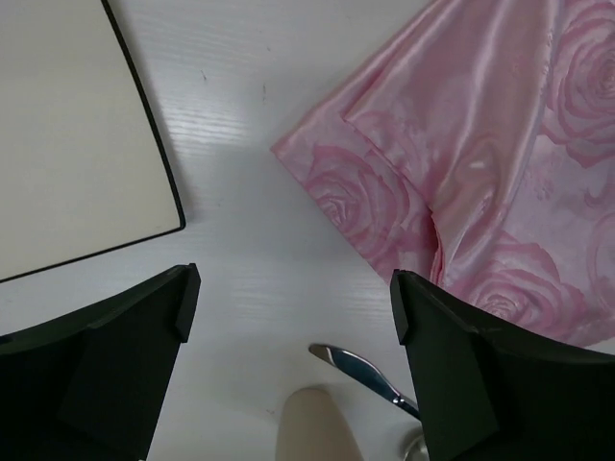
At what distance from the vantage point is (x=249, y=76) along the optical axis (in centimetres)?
28.2

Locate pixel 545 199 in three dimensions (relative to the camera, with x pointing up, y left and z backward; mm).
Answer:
(31, -211, -332)

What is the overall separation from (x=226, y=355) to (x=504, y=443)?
0.31 m

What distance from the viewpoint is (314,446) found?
0.29 m

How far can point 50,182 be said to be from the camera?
288 mm

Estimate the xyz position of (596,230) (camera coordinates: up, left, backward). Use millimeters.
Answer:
(4, -267, -345)

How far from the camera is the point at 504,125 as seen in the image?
28.7cm

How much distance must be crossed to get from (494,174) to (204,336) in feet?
0.92

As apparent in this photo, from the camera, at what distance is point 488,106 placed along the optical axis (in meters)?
0.30

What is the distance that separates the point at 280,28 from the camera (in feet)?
0.90

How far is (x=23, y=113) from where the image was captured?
27.2 cm

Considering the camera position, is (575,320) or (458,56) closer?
(458,56)

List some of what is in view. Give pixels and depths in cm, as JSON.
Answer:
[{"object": "cloth", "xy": [480, 163], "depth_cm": 30.2}, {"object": "plate", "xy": [67, 144], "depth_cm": 28.1}]

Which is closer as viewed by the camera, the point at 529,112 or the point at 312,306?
the point at 529,112

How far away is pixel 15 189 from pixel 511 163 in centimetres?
37.6

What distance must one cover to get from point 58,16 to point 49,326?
0.868ft

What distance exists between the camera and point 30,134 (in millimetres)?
276

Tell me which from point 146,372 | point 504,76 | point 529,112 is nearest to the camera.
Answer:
point 146,372
